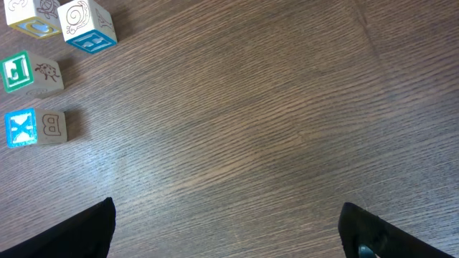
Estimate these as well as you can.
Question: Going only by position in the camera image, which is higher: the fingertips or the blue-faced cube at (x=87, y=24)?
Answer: the blue-faced cube at (x=87, y=24)

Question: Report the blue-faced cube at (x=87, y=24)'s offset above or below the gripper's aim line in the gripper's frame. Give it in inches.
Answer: 2.8 in up

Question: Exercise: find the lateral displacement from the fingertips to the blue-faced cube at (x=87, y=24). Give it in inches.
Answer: 4.5 in left

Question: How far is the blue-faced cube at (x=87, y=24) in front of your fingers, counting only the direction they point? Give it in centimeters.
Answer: 13.4 cm

